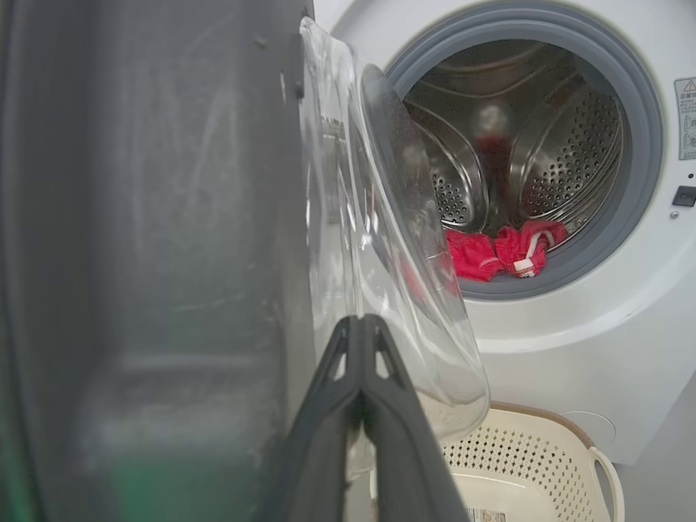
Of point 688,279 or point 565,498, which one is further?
point 565,498

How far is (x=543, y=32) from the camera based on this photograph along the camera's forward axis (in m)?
0.347

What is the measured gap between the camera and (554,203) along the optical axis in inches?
29.37

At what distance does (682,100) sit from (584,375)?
1.167 feet

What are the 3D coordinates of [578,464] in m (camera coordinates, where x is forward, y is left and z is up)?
(0.515, -0.315, -0.279)

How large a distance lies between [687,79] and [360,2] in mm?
318

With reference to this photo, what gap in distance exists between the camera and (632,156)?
384 millimetres

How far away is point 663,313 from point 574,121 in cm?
38.5

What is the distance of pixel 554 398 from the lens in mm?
550

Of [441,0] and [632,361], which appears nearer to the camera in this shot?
[441,0]

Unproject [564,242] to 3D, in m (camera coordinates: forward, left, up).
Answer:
(0.506, -0.288, 0.024)

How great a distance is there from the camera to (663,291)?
1.407 ft

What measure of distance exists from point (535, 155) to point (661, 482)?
583 millimetres

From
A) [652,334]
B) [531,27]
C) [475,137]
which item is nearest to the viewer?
[531,27]

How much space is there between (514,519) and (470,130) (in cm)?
65.6

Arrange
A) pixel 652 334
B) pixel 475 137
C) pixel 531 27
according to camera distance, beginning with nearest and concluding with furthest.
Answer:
pixel 531 27, pixel 652 334, pixel 475 137

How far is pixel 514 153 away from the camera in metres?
0.733

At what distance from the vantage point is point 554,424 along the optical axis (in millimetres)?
538

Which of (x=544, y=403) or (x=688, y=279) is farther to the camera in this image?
(x=544, y=403)

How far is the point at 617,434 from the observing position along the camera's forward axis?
556 mm

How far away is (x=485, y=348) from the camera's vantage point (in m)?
0.540

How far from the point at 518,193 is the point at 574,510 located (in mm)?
541

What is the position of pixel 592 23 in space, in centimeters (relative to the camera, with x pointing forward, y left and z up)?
(33.7, -22.4, 21.9)
